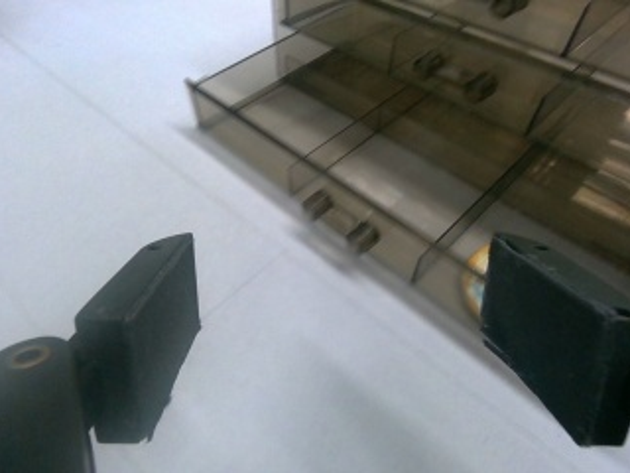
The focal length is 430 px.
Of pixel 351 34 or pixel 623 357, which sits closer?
pixel 623 357

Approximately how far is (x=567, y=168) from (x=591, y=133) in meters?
0.045

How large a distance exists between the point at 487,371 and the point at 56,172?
22.2 cm

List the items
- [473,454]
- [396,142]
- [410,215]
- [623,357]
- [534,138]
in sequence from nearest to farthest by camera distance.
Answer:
[623,357]
[473,454]
[534,138]
[410,215]
[396,142]

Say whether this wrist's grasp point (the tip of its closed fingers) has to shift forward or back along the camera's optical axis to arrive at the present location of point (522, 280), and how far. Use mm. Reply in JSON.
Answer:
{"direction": "back", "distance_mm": 26}

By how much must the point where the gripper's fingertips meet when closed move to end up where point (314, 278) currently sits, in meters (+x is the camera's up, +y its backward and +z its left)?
(-0.011, -0.066, 0.006)

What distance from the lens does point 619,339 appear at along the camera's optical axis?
6.7 centimetres

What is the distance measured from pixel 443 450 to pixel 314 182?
4.35 inches

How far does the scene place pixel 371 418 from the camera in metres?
0.143

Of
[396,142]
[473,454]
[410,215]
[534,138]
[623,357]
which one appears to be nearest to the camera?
[623,357]

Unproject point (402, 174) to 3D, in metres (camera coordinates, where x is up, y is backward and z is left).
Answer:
(0.031, -0.218, -0.044)

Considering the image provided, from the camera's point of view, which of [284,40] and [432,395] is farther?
[284,40]

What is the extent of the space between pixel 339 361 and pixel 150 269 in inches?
3.73

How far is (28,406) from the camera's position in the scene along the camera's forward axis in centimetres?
5.3

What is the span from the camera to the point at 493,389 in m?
0.150

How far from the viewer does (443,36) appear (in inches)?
7.10

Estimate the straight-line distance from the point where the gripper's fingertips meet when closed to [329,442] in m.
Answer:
0.066

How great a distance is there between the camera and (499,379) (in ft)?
0.500

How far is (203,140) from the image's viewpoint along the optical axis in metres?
0.235

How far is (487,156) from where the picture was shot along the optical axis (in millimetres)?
215

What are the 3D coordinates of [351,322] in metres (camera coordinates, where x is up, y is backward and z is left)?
(-0.033, -0.166, -0.014)

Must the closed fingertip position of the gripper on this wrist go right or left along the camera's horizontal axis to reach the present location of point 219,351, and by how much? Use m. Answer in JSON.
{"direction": "left", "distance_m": 0.041}

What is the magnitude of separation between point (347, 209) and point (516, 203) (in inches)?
3.33

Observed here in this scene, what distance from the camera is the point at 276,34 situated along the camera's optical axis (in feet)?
0.823

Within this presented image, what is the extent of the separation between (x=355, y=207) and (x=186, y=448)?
4.11 inches

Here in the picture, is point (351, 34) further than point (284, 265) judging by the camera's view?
Yes

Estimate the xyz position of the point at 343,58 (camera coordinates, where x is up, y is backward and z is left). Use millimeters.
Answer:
(100, -239, -16)
